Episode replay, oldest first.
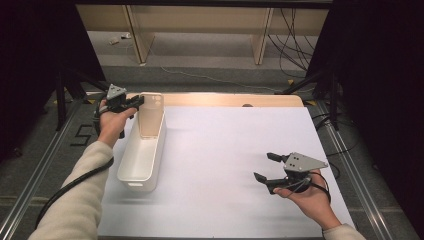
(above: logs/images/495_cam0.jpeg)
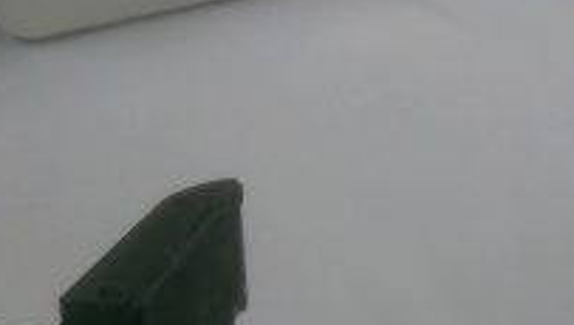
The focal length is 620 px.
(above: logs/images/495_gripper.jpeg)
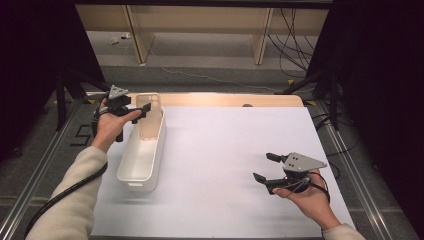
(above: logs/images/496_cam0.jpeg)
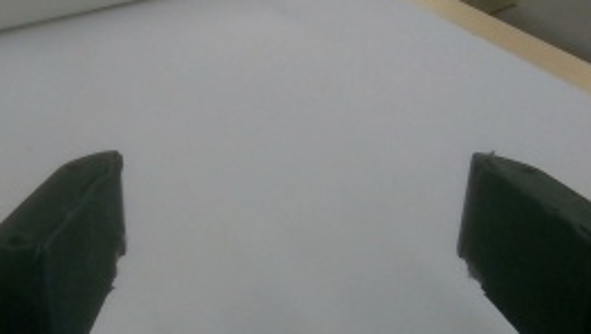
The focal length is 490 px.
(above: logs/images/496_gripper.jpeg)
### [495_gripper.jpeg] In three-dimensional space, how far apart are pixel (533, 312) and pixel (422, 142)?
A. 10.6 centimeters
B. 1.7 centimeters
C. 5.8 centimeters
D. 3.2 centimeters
A

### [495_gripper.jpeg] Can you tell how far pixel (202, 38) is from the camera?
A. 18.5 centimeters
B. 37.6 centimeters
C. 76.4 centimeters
B

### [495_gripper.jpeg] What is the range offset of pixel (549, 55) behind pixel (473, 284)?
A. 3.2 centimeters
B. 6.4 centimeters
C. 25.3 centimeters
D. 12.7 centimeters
D

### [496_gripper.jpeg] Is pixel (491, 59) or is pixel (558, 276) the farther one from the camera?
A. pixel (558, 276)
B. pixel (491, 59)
B

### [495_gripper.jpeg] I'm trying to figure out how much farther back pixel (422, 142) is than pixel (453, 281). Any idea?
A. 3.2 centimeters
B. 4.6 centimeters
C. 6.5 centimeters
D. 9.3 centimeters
C

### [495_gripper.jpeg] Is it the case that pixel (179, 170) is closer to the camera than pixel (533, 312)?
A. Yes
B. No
B

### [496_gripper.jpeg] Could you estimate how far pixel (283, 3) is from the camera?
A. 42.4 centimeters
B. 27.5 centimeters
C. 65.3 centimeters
A

